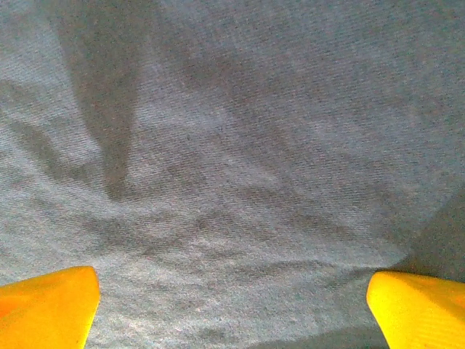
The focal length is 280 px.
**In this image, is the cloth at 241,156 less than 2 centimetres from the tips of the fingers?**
no

